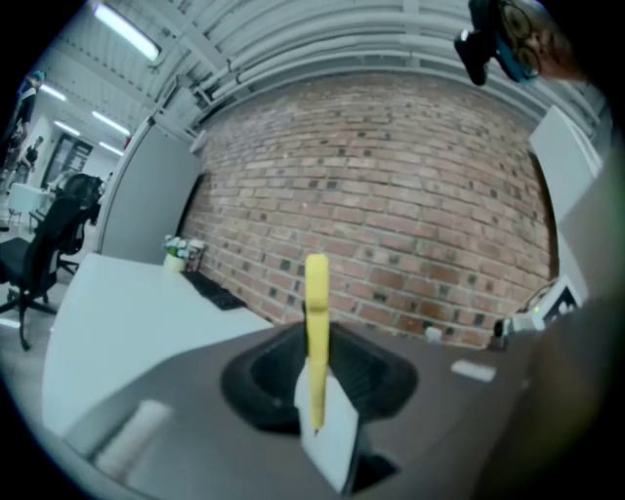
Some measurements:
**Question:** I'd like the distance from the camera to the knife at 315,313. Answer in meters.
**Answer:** 0.096 meters

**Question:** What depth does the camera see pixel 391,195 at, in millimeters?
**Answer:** 460 millimeters

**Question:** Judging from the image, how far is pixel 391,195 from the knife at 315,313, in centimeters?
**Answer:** 51.0 centimeters

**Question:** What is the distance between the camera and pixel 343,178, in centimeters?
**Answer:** 53.4 centimeters

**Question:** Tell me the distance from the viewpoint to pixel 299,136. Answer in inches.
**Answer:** 26.2 inches

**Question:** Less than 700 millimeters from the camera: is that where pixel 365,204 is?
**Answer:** Yes

